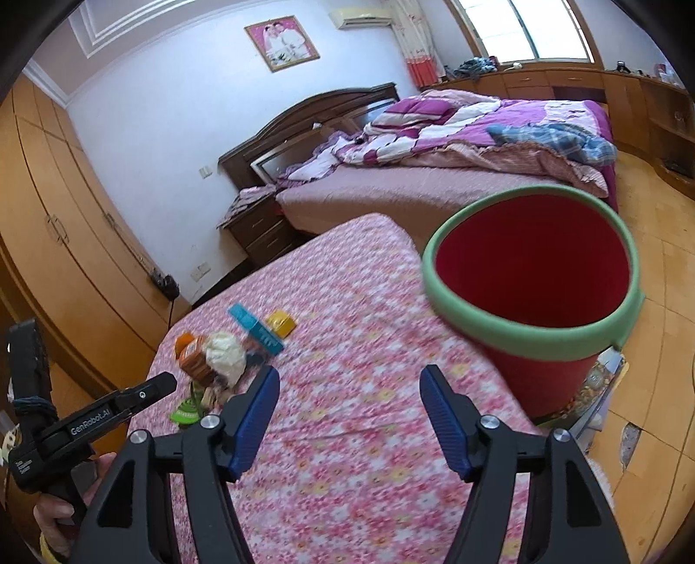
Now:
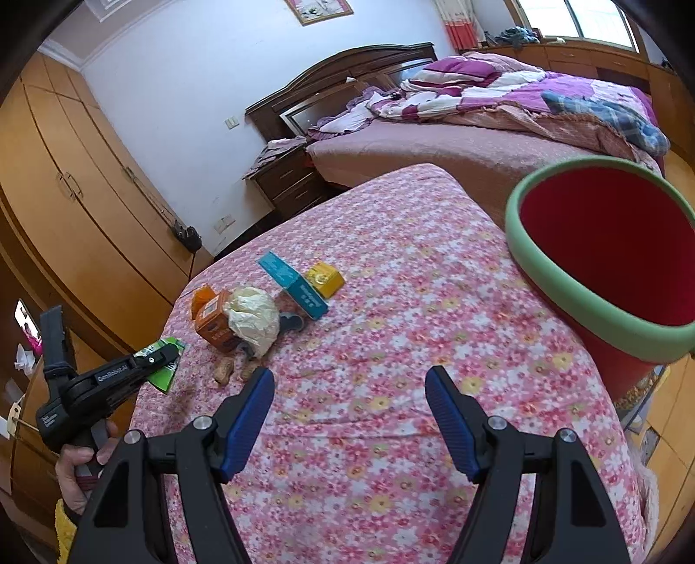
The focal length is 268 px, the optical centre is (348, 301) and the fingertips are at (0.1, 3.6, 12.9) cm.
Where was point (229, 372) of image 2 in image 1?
[212, 400]
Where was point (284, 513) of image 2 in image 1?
[251, 504]
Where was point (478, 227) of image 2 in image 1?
[403, 270]
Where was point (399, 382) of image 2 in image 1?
[333, 397]
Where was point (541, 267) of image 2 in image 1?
[441, 300]
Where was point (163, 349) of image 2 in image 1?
[157, 381]
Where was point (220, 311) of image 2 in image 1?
[199, 351]
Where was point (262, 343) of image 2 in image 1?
[233, 375]
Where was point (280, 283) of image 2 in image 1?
[246, 328]
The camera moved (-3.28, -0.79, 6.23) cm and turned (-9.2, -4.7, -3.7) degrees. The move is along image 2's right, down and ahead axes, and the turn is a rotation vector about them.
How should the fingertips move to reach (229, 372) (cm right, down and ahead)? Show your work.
Same point in image 1: (212, 400)
Lens distortion: too large to triangulate
Depth ~ 25.3 cm
Right of the camera ~ -12.5 cm
Down from the camera ~ 7.5 cm
Offset = (right, down, depth) - fingertips = (-12.5, 7.5, 25.3) - (0.1, 3.6, 12.9) = (-12.6, 3.9, 12.4) cm
Between the fingers? no
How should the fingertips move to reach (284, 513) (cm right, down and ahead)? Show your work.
Same point in image 1: (251, 504)
Lens distortion: significant, but it mostly cancels in the depth
Corrected for the turn = (251, 504) rotated by (9.2, 4.7, 3.7) degrees = (273, 434)
Shift in y = 434 - 513 = -79 px
Pixels from centre = 434 - 301 = 133 px
Depth = (focal length * move down - pixels from centre * move ahead) / shift = (268 * (-0.79) - 133 * 6.23) / (-79) = (-211.72 - 828.59) / (-79) = -1040.31 / (-79) = 13.2 cm
Right of the camera ~ -4.3 cm
Down from the camera ~ 14.2 cm
Offset = (right, down, depth) - fingertips = (-4.3, 14.2, 13.2) - (0.1, 3.6, 12.9) = (-4.4, 10.6, 0.3) cm
Between the fingers? no
